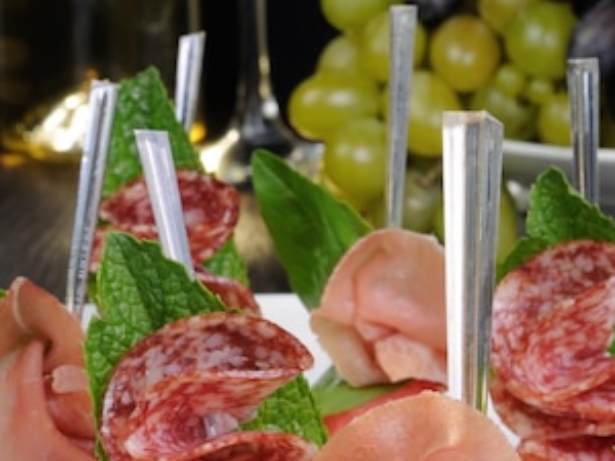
How wide does the hand have to open to take the metal skewer located at (470, 246)? I need it in cm.
Answer: 0.7
Which would the camera see as farther away: the metal skewer located at (470, 246) or the grape bunch located at (554, 13)?
Answer: grape bunch
